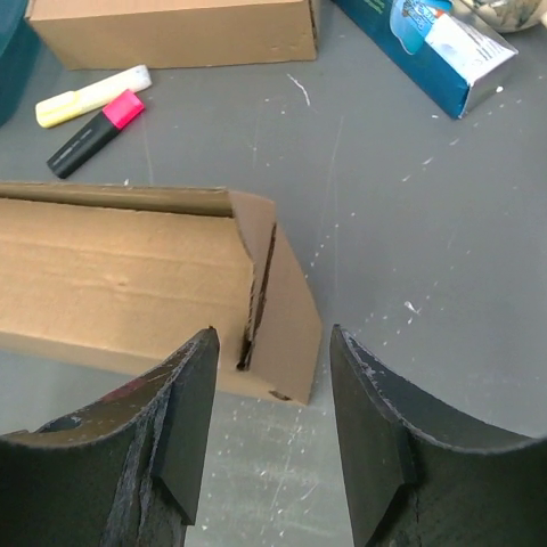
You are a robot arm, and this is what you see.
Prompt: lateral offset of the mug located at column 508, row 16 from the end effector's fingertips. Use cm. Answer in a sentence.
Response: With respect to the gripper tips, the lateral displacement of the mug located at column 508, row 16 is 17.7 cm to the right.

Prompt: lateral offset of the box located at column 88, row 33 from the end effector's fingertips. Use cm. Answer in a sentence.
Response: With respect to the gripper tips, the lateral displacement of the box located at column 88, row 33 is 17.5 cm to the left.

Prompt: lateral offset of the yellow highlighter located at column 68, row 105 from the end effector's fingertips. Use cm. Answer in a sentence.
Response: With respect to the gripper tips, the lateral displacement of the yellow highlighter located at column 68, row 105 is 20.3 cm to the left.

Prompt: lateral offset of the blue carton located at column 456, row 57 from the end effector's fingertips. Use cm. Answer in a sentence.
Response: With respect to the gripper tips, the lateral displacement of the blue carton located at column 456, row 57 is 13.5 cm to the right.

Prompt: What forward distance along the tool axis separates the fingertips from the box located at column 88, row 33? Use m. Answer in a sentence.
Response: In the pointing direction, the distance still to close between the jaws and the box located at column 88, row 33 is 0.350 m.

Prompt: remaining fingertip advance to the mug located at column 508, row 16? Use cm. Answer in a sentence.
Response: The forward distance from the fingertips along the tool axis to the mug located at column 508, row 16 is 29.2 cm.

